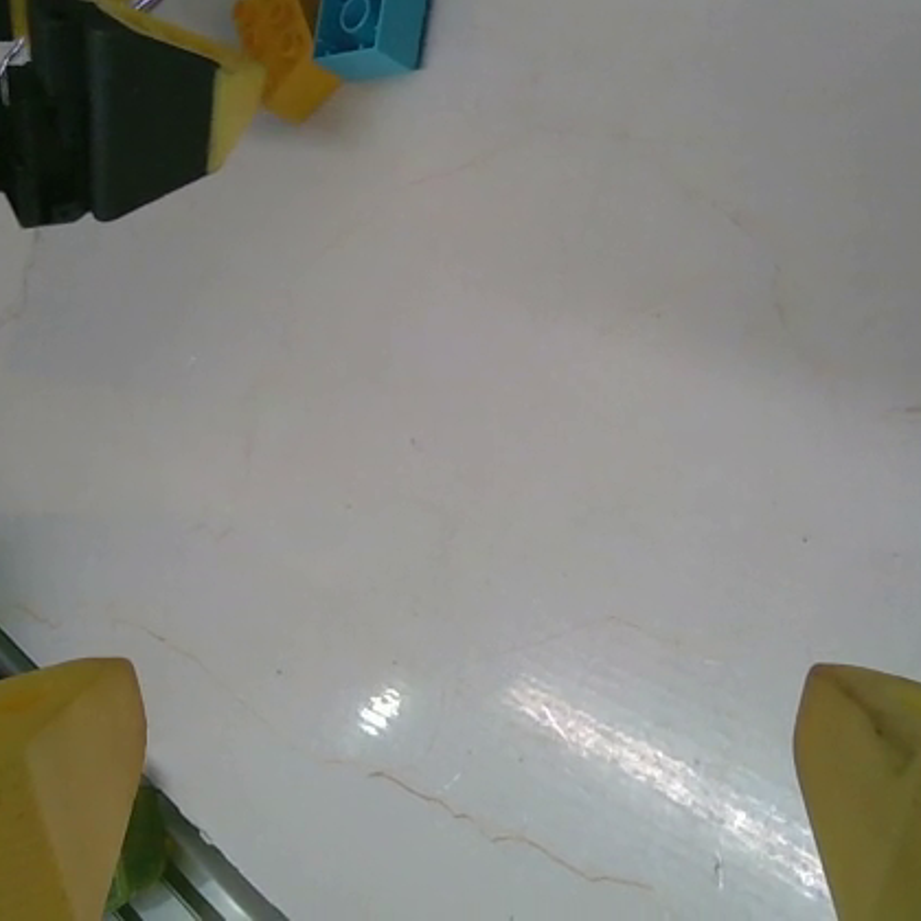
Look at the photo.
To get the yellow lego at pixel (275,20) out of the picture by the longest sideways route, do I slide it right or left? Right
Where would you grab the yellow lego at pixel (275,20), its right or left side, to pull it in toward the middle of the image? Right
